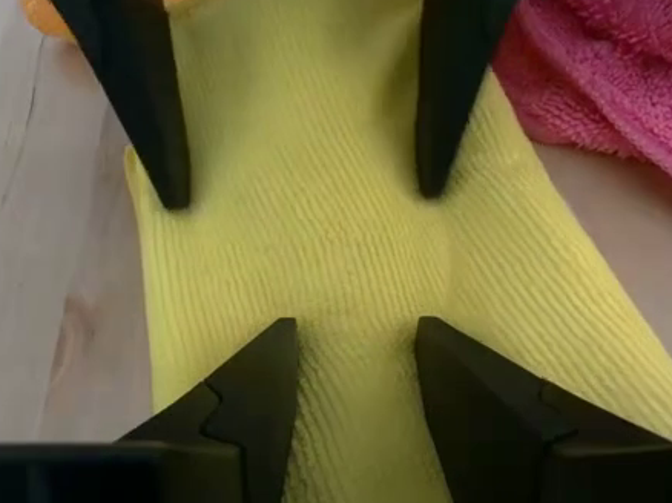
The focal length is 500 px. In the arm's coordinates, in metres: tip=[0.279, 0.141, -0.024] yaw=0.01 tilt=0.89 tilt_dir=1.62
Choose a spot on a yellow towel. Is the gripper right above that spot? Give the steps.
Yellow towel: pixel (358, 287)
Where the gripper would land: (367, 336)
Gap right in the picture: about -0.002 m
Gap up in the picture: about 0.011 m
Picture right, in the arm's axes = (cos(yaw), sin(yaw)) = (cos(0.01), sin(0.01)) = (1.000, 0.010)
Picture up, in the arm's axes = (-sin(yaw), cos(yaw)) = (-0.010, 1.000)
Move = gap right * picture right + gap up * picture up = -0.002 * (1.000, 0.010) + 0.011 * (-0.010, 1.000) = (-0.002, 0.011) m
Goal = tip + move = (0.279, 0.141) + (-0.002, 0.011) = (0.277, 0.152) m
Length of the move = sqrt((-0.002)^2 + 0.011^2) = 0.011 m
Lined up (within 0.02 m)? 0.011 < 0.02, so yes
